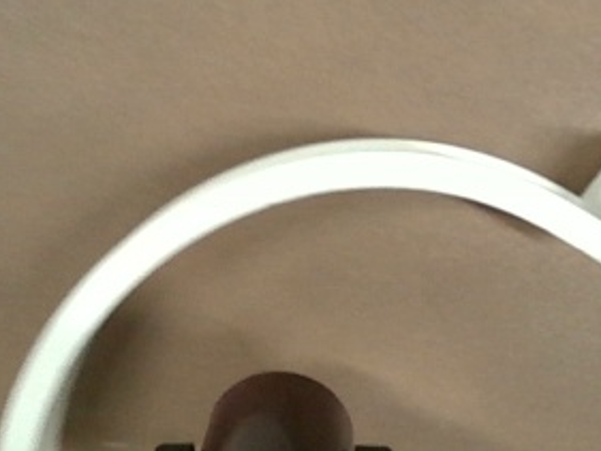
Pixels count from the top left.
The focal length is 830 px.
Operator: Along the viewing direction, how far away is the white curved bracket seen at (276, 182)?
Robot: About 15.6 cm.
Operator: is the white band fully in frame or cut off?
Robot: The white band is cut off by the edges of the frame.
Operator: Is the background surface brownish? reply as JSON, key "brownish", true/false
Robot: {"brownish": true}
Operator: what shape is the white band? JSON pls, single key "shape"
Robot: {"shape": "arc"}
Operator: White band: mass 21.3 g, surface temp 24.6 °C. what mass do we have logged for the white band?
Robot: The white band's mass is logged as 21.3 g.
